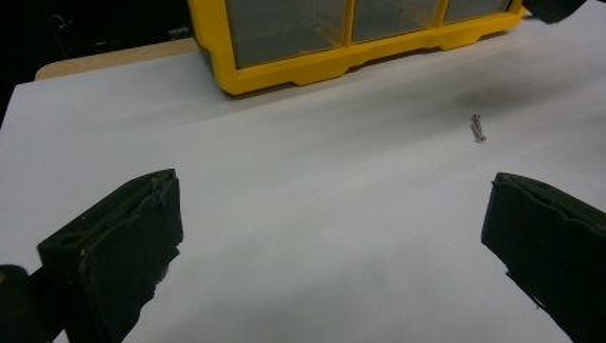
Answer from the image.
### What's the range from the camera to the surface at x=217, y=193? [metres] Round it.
0.21 m

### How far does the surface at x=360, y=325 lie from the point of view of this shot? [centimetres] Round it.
15 cm

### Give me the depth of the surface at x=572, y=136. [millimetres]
257 mm

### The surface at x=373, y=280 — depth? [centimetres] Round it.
17 cm

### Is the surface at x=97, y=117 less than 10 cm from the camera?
no

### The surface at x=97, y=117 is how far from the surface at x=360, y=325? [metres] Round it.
0.27 m

